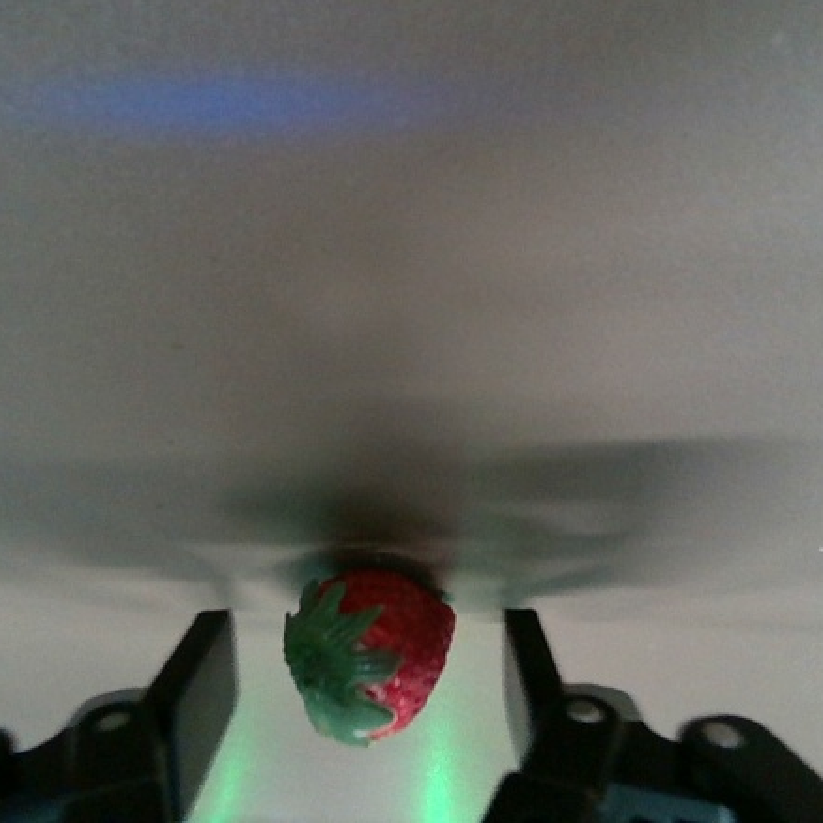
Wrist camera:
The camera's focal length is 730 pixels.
**check: width of the strawberry at [367, 636] < 0.71 inches?**
No

